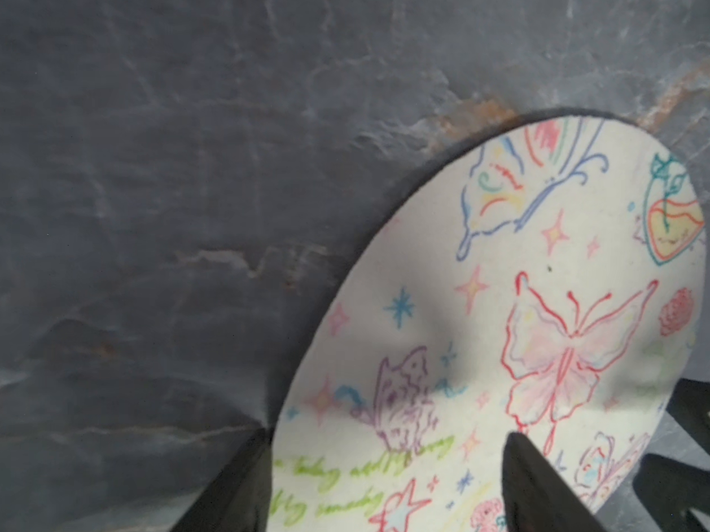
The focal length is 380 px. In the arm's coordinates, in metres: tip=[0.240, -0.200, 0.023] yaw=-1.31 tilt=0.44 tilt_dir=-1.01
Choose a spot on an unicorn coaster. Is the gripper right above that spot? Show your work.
Unicorn coaster: at (513, 313)
Where the gripper would land: (361, 431)
Error right in the picture ≈ 0.048 m
Error up in the picture ≈ 0.024 m
Picture right, in the arm's axes = (cos(yaw), sin(yaw)) = (cos(-1.31), sin(-1.31)) = (0.258, -0.966)
Picture up, in the arm's axes = (-sin(yaw), cos(yaw)) = (0.966, 0.258)
Move = error right * picture right + error up * picture up = 0.048 * (0.258, -0.966) + 0.024 * (0.966, 0.258) = (0.036, -0.040) m
Goal = tip + move = (0.240, -0.200) + (0.036, -0.040) = (0.276, -0.240) m
Distance to move = sqrt(0.036^2 + (-0.040)^2) = 0.054 m
Lined up (within 0.02 m)? 0.054 >= 0.02, so no
